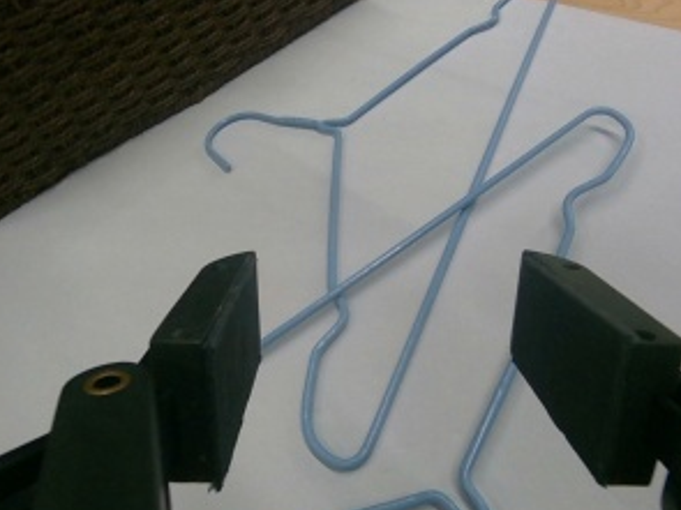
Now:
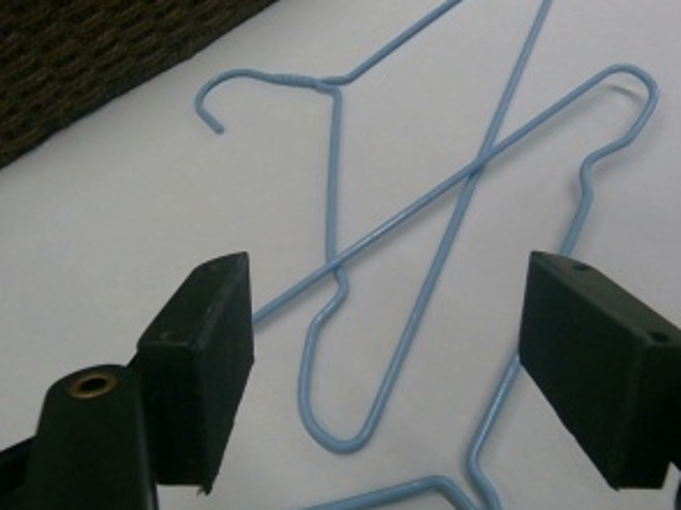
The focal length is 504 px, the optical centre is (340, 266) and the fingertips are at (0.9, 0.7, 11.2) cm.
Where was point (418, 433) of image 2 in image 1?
[414, 451]
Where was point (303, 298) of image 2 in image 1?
[306, 326]
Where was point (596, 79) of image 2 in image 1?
[578, 120]
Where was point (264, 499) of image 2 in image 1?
out of view
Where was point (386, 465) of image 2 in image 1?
[384, 481]
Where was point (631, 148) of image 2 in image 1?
[610, 184]
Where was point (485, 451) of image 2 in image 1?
[477, 466]
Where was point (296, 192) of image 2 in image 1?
[300, 227]
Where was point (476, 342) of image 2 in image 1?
[468, 365]
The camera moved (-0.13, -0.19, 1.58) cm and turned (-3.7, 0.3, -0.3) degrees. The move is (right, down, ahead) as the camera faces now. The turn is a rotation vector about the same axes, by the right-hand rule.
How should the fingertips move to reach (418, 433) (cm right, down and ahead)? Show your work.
Match in image 1: (414, 451)
Lens distortion: small
With the camera's turn undone = (414, 451) rotated by (3.7, -0.3, 0.3) degrees = (409, 415)
Parallax in y = 415 - 433 = -18 px
Pixels from centre = 415 - 266 = 149 px
Depth = (focal length · move down - pixels from centre · move ahead) / parallax = (504 · (-0.19) - 149 · 1.58) / (-18) = (-95.76 - 235.42) / (-18) = -331.18 / (-18) = 18.4 cm
Right of the camera = (x - centre x) · depth / focal length = (418 - 340) · 18.4 / 504 = 2.8 cm
Down from the camera = (y - centre y) · depth / focal length = (433 - 266) · 18.4 / 504 = 6.1 cm
From the fingertips = (right, down, depth) - fingertips = (2.8, 6.1, 18.4) - (0.9, 0.7, 11.2) = (1.9, 5.4, 7.2) cm
If I closed now, would that point be between the fingertips? no
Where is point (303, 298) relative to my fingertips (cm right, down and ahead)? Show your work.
Match in image 1: (306, 326)
Lens distortion: small
With the camera's turn undone = (306, 326) rotated by (3.7, -0.3, 0.3) degrees = (303, 293)
Parallax in y = 293 - 298 = -5 px, too small to triangulate
Depth by eye ≈ 23.0 cm
Right of the camera = (x - centre x) · depth / focal length = (303 - 340) · 23.0 / 504 = -1.7 cm
Down from the camera = (y - centre y) · depth / focal length = (298 - 266) · 23.0 / 504 = 1.5 cm
From the fingertips = (right, down, depth) - fingertips = (-1.7, 1.5, 23.0) - (0.9, 0.7, 11.2) = (-2.6, 0.8, 11.8) cm
If I closed now, would that point be between the fingertips? no
